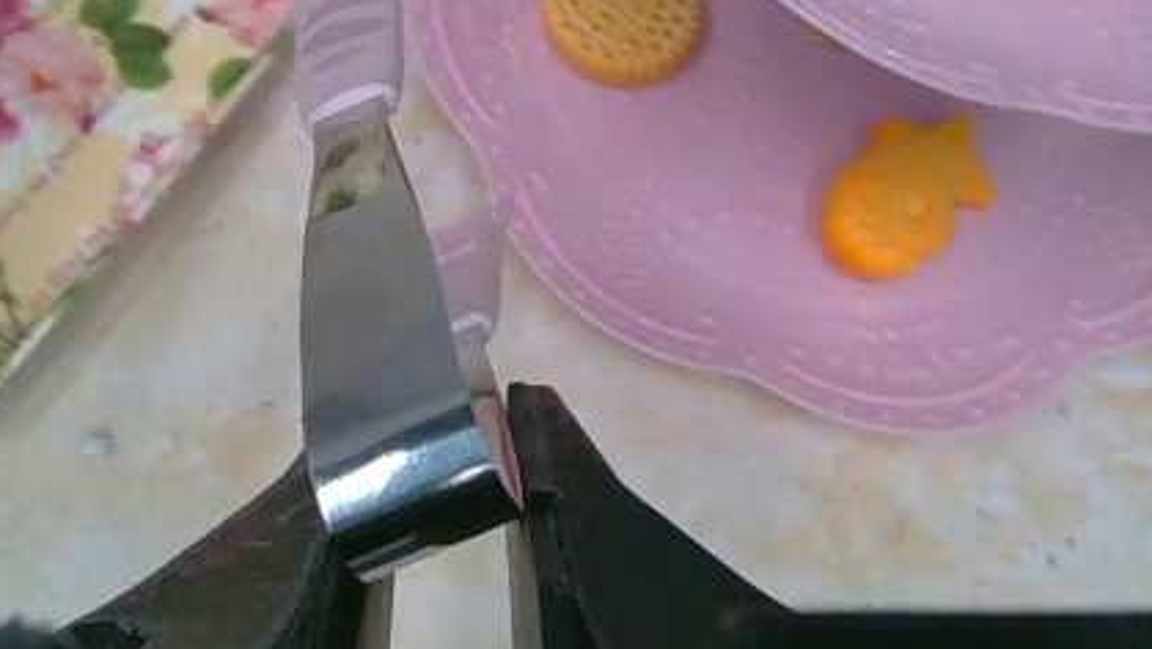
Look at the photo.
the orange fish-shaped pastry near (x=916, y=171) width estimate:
3.5 cm
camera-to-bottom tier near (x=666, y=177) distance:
34.8 cm
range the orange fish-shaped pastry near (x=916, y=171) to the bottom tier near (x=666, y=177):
7.1 cm
